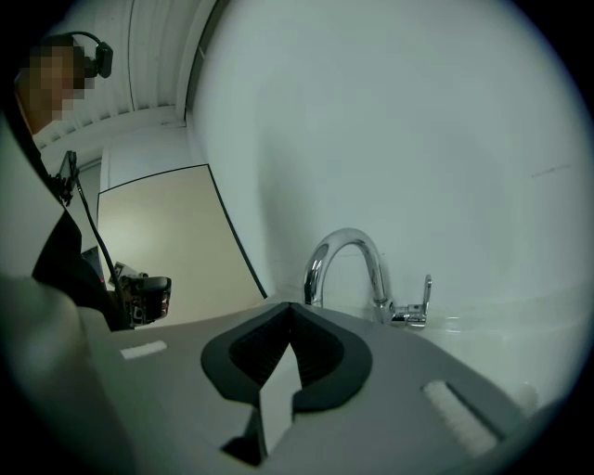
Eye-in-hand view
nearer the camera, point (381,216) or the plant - not in the image
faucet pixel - (375,263)
